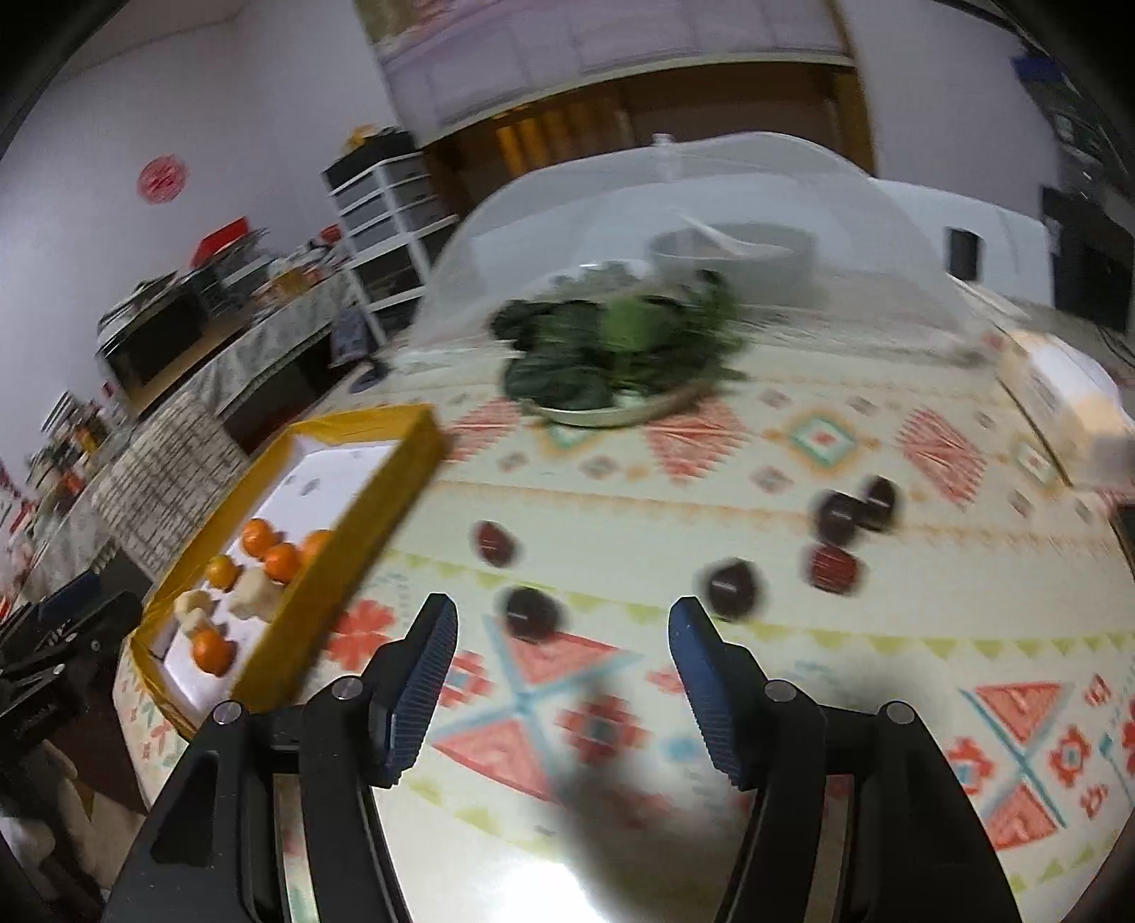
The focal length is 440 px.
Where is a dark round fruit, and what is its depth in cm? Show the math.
Pixel: (530, 610)
Edge pixels: (532, 588), (532, 641)
Size in pixels = 641 - 588 = 53 px
Real size: about 2.6 cm
Depth = focal length * real size / size in pixels = 440 * 2.6 / 53 = 21.6 cm
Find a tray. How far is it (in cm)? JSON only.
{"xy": [403, 444], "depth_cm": 31.4}
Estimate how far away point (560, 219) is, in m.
0.480
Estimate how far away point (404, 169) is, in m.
1.164
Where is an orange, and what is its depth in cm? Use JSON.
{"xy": [281, 562], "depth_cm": 27.5}
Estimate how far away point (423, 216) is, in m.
1.281
